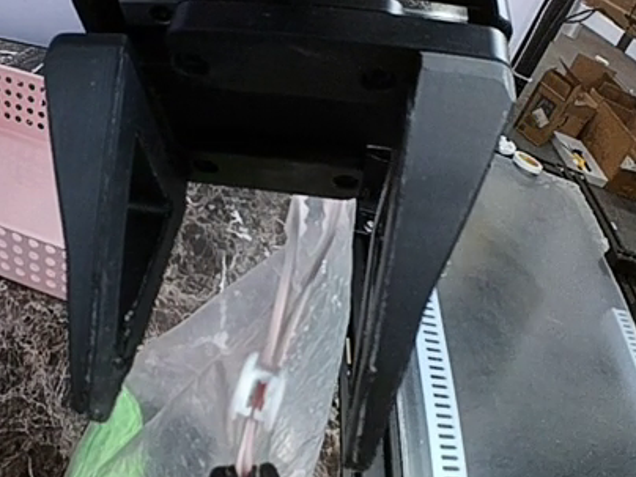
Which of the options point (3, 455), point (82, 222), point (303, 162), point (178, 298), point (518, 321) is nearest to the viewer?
point (82, 222)

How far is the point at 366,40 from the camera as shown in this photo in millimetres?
100

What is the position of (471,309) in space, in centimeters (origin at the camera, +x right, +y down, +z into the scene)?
(18.1, 8.3, 61.5)

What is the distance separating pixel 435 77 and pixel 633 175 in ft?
11.511

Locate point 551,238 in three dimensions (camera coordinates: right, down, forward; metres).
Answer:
(0.367, 0.004, 0.797)

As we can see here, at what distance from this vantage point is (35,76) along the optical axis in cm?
49.3

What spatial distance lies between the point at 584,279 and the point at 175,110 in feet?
2.508

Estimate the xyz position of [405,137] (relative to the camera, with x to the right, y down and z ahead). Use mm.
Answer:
(17, -18, 99)

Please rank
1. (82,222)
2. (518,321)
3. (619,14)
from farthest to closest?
(619,14)
(518,321)
(82,222)

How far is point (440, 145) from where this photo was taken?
97mm

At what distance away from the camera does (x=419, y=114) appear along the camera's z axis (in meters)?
0.097

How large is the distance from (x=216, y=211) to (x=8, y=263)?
0.236 metres

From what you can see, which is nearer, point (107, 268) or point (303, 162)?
point (107, 268)

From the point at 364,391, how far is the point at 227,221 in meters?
0.492

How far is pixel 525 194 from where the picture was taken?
860 millimetres

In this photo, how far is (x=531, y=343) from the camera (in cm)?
61.2

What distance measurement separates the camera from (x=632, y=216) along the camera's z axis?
2917mm

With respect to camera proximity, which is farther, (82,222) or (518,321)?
(518,321)

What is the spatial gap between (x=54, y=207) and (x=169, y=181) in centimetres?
41.8

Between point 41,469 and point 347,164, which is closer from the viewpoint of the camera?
point 347,164

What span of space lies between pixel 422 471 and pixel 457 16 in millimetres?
426

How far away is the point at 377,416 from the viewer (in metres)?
0.096

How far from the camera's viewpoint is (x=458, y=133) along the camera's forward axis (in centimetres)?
9.7
